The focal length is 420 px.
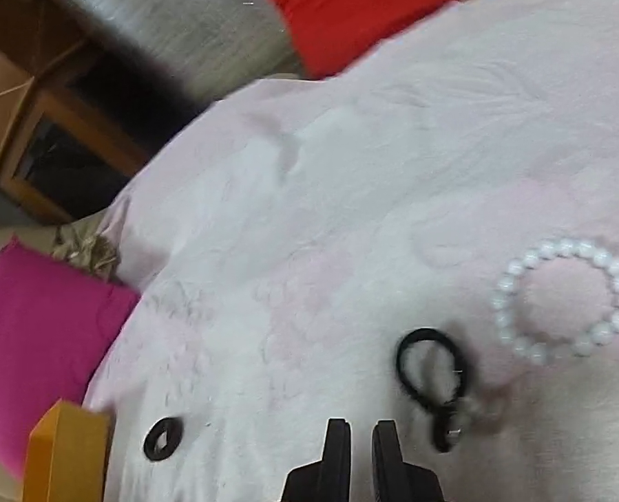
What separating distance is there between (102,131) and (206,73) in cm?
30.4

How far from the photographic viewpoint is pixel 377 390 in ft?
0.673

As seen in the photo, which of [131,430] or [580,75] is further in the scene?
[131,430]

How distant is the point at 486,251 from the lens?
20.7 cm

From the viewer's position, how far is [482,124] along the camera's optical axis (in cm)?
27.6

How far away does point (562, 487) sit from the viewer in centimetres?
11.6

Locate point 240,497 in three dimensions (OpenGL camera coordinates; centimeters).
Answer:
(-4.7, -15.0, -22.8)

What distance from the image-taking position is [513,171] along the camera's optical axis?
0.738ft

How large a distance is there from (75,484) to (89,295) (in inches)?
14.27

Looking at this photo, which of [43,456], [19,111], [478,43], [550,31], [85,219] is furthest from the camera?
[85,219]

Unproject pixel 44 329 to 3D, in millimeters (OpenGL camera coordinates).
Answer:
(-437, -108, -586)

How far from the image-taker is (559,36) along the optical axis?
288 millimetres

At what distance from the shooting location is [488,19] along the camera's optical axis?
0.399 meters

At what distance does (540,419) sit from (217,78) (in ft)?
3.621

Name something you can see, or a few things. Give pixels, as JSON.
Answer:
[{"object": "black hair tie", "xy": [427, 379]}]

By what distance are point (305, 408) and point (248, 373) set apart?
7.7cm

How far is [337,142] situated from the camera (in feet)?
1.406

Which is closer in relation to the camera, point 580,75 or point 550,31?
point 580,75
